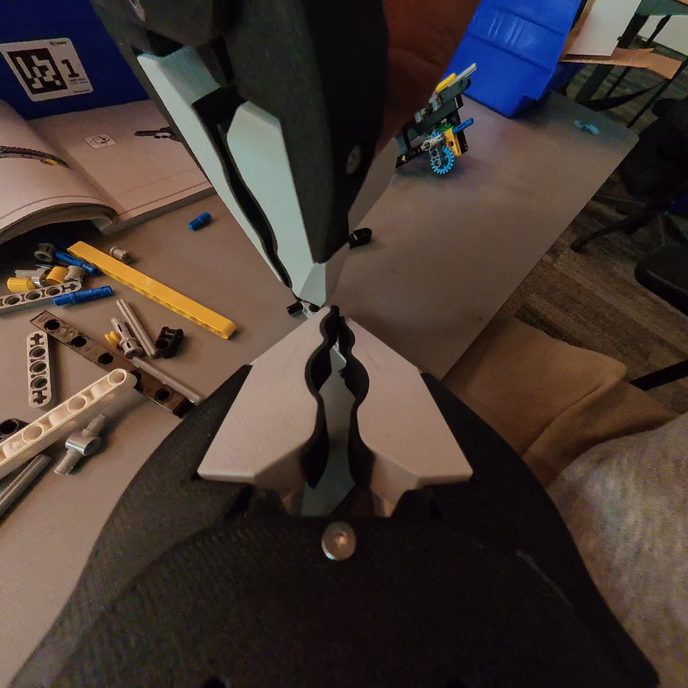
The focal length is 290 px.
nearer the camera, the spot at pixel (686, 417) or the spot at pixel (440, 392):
The spot at pixel (440, 392)
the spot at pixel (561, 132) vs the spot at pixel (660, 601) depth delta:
273 millimeters
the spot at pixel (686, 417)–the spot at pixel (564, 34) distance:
377 millimeters
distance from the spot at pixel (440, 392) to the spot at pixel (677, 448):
129 millimeters
